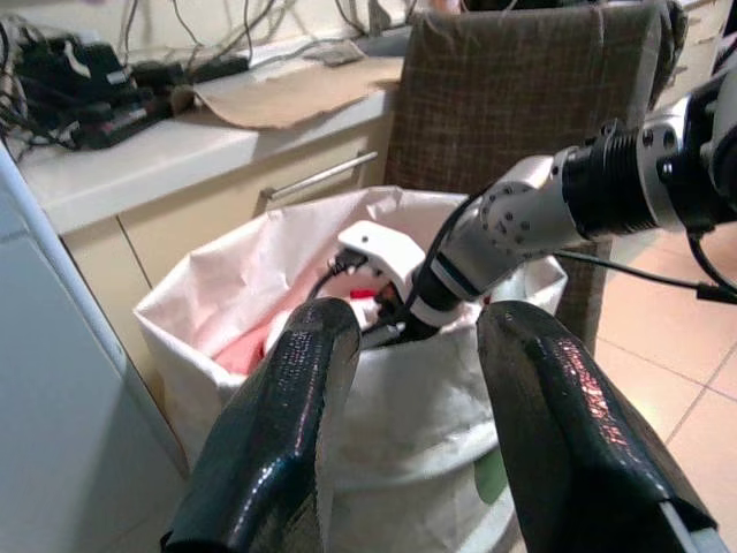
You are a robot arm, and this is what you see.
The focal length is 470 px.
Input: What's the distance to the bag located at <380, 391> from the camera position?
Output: About 13.3 inches.
